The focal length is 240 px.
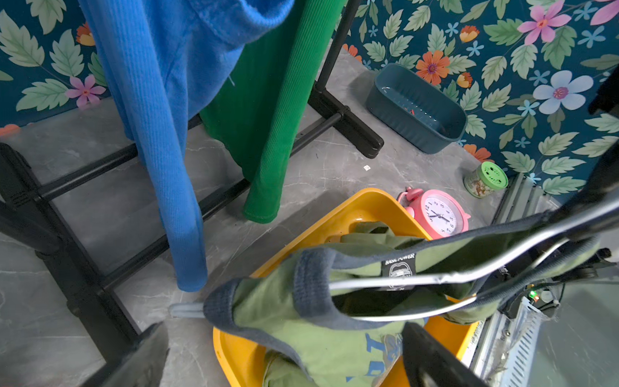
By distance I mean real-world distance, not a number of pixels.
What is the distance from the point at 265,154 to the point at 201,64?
0.133 m

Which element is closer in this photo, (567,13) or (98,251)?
(98,251)

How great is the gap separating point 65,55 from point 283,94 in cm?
43.1

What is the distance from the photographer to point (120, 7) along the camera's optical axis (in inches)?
3.36

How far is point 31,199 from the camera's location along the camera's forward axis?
0.964 feet

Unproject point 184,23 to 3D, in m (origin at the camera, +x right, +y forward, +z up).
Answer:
(-0.057, 0.106, 0.071)

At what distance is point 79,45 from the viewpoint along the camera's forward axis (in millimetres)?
374

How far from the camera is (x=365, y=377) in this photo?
0.742 feet

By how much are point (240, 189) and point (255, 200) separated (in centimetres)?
10.7

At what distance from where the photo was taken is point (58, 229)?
291 millimetres

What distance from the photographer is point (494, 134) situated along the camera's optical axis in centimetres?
73.8

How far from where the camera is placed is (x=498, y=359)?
0.431 m

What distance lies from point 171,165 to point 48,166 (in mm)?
385

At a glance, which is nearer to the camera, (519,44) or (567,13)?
(567,13)

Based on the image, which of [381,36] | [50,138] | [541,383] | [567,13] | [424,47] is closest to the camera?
[50,138]

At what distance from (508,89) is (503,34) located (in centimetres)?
12.3

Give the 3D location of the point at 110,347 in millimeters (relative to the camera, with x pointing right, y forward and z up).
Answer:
(-222, 247, -161)

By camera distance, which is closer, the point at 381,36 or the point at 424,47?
the point at 424,47

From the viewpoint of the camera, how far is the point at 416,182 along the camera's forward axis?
1.948 feet

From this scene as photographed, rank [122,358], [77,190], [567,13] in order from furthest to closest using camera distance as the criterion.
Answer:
[567,13], [77,190], [122,358]

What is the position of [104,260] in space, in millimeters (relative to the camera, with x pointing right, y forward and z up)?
(-286, 311, -87)

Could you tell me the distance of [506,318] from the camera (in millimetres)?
477

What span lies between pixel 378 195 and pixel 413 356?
1.213 ft
